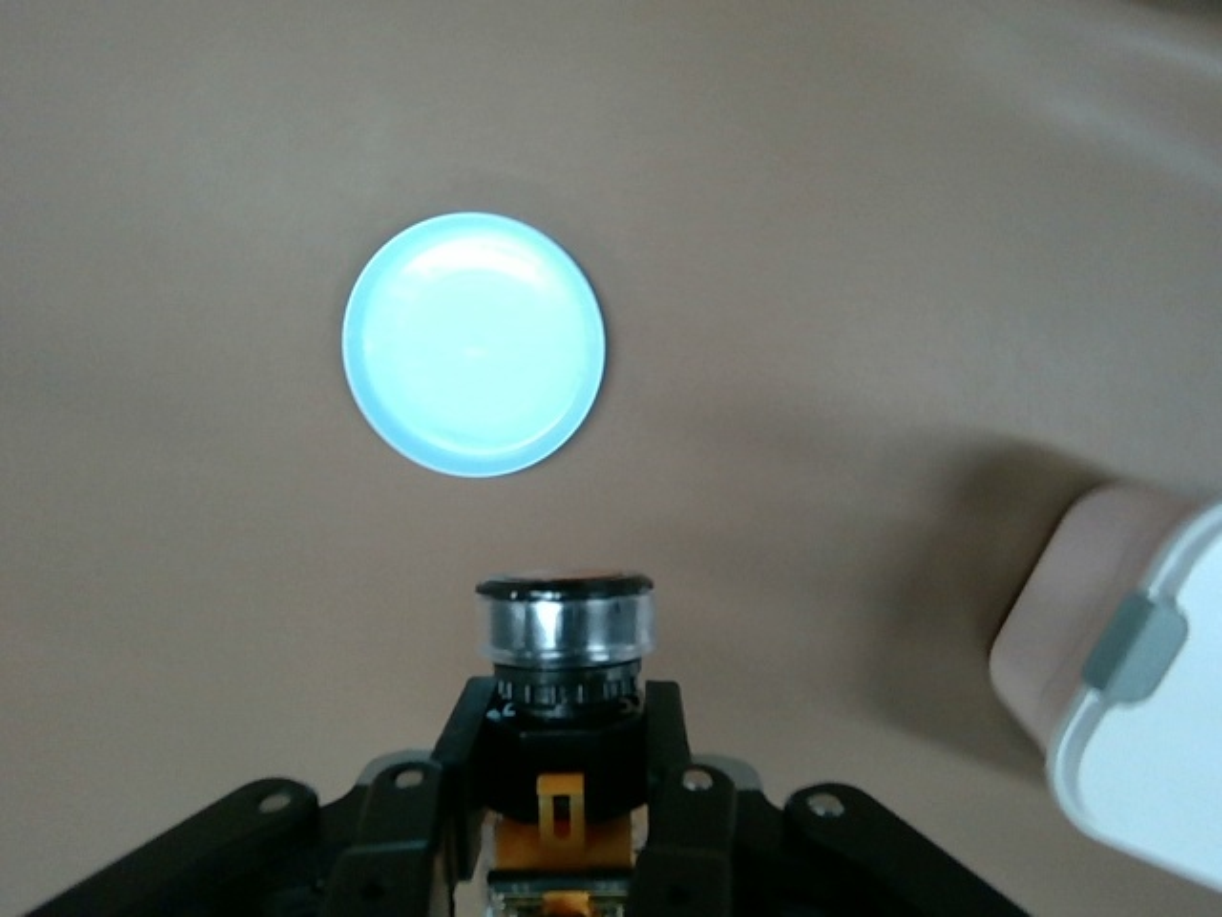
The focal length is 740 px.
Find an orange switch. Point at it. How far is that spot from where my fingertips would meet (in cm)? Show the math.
Where the fingertips would meet: at (570, 746), depth: about 16.4 cm
Orange switch: at (562, 841), depth: about 13.0 cm
Forward = object depth - fingertip depth = 13.0 - 16.4 = -3.4 cm
Right of the fingertips: about 0.1 cm
Down from the fingertips: about 0.4 cm
Distance = sqrt(forward^2 + right^2 + down^2) = sqrt((-3.4)^2 + 0.1^2 + 0.4^2) = 3.4 cm
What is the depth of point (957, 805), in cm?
62.2
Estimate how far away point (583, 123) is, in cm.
51.3
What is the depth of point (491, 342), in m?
0.539
